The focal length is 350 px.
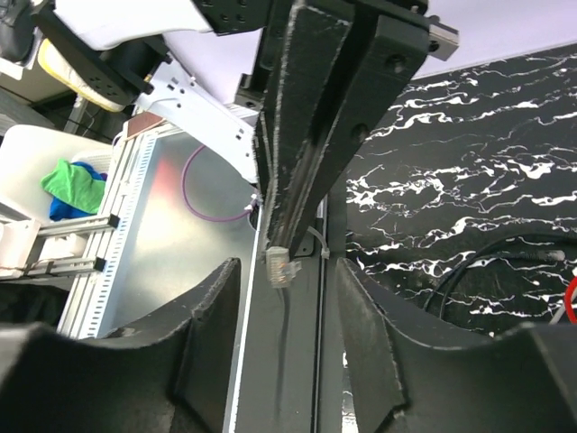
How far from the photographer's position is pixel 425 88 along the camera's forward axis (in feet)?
2.174

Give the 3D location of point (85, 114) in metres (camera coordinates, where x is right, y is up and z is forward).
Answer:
(-1.403, 0.720, 2.371)

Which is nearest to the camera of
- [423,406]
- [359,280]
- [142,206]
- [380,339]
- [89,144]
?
[423,406]

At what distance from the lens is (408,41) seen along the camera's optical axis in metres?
0.129

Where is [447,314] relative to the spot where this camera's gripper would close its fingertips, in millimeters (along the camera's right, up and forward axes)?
(217, -110, 336)

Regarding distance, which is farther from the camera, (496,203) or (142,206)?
(142,206)

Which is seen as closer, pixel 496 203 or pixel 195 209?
pixel 496 203

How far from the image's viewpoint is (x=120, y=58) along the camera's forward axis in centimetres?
39.4

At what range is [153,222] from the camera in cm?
79.1

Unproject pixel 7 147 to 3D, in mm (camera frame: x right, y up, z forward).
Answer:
(-1016, 260, 1247)

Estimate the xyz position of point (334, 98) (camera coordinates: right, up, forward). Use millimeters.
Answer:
(18, 53, 154)

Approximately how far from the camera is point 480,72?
632 millimetres

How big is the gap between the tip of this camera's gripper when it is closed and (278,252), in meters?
0.008

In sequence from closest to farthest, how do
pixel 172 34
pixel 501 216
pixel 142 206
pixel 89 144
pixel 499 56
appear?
1. pixel 501 216
2. pixel 499 56
3. pixel 172 34
4. pixel 142 206
5. pixel 89 144

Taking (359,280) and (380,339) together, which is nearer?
(380,339)

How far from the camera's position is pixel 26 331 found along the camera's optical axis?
35 millimetres

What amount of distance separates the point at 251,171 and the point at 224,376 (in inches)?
16.22

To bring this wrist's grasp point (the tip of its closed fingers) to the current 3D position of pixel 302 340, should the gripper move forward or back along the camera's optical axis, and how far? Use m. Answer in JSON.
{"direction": "forward", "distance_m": 0.395}

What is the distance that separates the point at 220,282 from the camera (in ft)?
0.368

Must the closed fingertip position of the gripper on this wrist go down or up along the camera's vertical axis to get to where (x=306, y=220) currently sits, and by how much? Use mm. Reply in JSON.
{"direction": "up", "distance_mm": 19}

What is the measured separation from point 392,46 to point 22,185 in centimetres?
154.0

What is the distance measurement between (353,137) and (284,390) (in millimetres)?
466

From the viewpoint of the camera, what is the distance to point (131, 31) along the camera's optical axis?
331mm

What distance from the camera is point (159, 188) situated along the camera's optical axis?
0.832 metres

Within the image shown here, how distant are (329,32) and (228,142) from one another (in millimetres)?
369

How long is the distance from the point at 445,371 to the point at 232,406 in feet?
1.867

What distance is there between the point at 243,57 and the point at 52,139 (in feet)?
3.390
